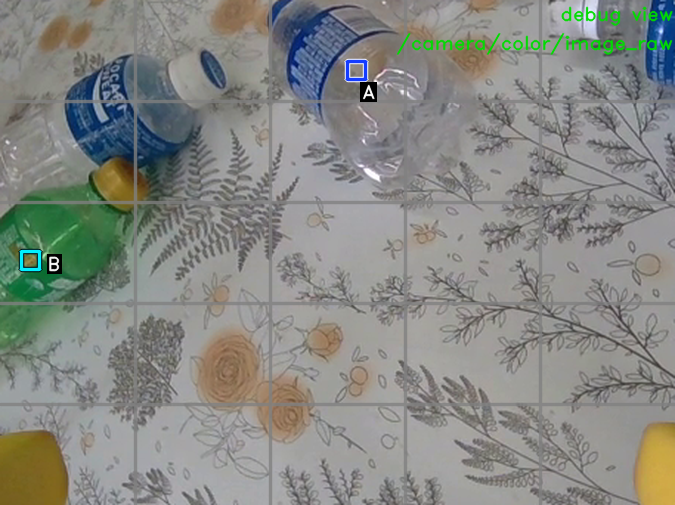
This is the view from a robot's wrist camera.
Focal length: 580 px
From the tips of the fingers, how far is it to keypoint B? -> About 29.4 cm
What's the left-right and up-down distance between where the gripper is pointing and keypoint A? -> Right 0.6 cm, up 3.2 cm
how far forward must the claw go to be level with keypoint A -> About 18.3 cm
